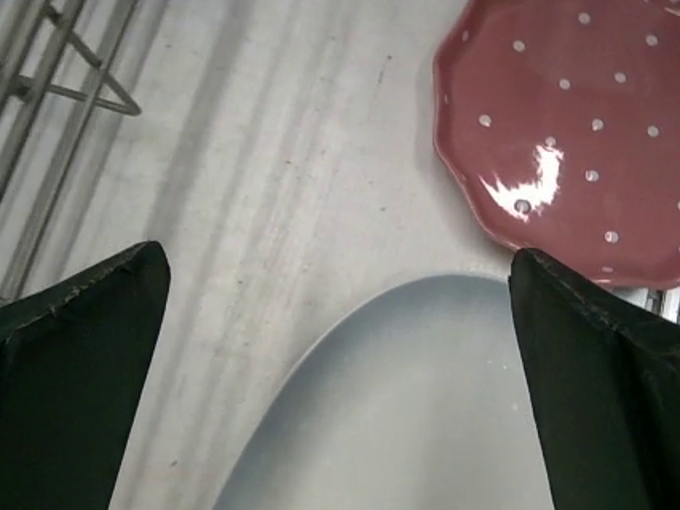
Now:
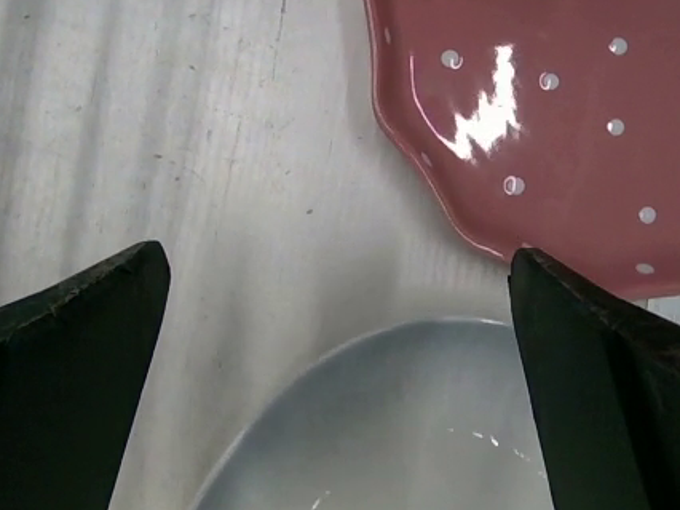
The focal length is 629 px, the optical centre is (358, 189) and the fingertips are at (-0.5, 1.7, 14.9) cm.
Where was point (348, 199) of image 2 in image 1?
[409, 203]
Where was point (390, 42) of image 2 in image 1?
[447, 104]
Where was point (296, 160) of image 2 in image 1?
[377, 175]
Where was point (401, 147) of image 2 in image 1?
[450, 170]
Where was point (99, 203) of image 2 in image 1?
[246, 187]
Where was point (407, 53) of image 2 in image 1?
[458, 112]
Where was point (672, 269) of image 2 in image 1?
[626, 272]
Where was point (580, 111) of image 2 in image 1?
[568, 163]
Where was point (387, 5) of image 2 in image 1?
[447, 81]
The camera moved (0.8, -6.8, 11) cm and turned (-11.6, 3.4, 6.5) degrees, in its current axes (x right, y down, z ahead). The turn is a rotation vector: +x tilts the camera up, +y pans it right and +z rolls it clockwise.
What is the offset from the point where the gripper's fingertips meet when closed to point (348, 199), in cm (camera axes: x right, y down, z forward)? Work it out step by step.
Match in image 1: (409, 203)
Lens distortion: small
With the camera's turn undone = (409, 203) rotated by (11.6, -3.4, -6.5) degrees = (366, 71)
Parallax in y = 71 − 199 = -128 px
Pixels from centre = 71 − 189 = -118 px
Depth = (focal length × move down − pixels from centre × move ahead) ÷ parallax = (629 × (-6.8) − (-118) × 11) ÷ (-128) = (-4277.2 − (-1298)) ÷ (-128) = -2979.2 ÷ (-128) = 23.3 cm
Right of the camera = (x − centre x) × depth ÷ focal length = (348 − 358) × 23.3 ÷ 629 = -0.4 cm
Down from the camera = (y − centre y) × depth ÷ focal length = (199 − 189) × 23.3 ÷ 629 = 0.4 cm
Offset = (right, down, depth) − fingertips = (-0.4, 0.4, 23.3) − (-0.5, 1.7, 14.9) = (0.1, -1.3, 8.4) cm
Between the fingers? no
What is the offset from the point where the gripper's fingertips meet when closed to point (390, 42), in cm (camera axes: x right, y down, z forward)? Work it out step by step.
Match in image 1: (447, 104)
Lens distortion: small
With the camera's turn undone = (447, 104) rotated by (11.6, -3.4, -6.5) degrees = (395, -38)
Parallax in y = -38 − 42 = -80 px
Pixels from centre = -38 − 189 = -227 px
Depth = (focal length × move down − pixels from centre × move ahead) ÷ parallax = (629 × (-6.8) − (-227) × 11) ÷ (-80) = (-4277.2 − (-2497)) ÷ (-80) = -1780.2 ÷ (-80) = 22.3 cm
Right of the camera = (x − centre x) × depth ÷ focal length = (390 − 358) × 22.3 ÷ 629 = 1.1 cm
Down from the camera = (y − centre y) × depth ÷ focal length = (42 − 189) × 22.3 ÷ 629 = -5.2 cm
Offset = (right, down, depth) − fingertips = (1.1, -5.2, 22.3) − (-0.5, 1.7, 14.9) = (1.6, -6.9, 7.4) cm
Between the fingers? no
